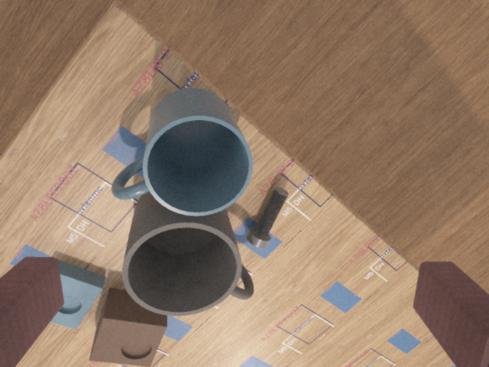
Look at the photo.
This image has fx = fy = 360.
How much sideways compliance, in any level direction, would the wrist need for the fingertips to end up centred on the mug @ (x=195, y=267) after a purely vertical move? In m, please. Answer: 0.14
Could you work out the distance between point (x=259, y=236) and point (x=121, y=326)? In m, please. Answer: 0.17
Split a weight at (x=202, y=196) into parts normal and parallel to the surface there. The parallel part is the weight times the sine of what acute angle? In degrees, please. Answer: 90
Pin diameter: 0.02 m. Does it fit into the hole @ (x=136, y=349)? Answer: Yes
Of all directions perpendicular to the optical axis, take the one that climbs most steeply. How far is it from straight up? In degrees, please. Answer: 61
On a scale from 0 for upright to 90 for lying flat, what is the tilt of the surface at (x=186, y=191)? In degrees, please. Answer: 0
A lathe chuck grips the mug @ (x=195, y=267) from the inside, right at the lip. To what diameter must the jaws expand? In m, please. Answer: 0.09
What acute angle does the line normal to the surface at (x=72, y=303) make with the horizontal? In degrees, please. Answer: 90
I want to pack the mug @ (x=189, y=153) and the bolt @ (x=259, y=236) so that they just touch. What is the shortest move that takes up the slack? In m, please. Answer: 0.06
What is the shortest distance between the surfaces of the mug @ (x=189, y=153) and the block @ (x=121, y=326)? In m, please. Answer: 0.15
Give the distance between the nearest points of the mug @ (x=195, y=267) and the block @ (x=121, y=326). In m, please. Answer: 0.06
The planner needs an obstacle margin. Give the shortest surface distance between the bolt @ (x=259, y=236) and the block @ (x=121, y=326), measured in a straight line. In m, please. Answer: 0.12
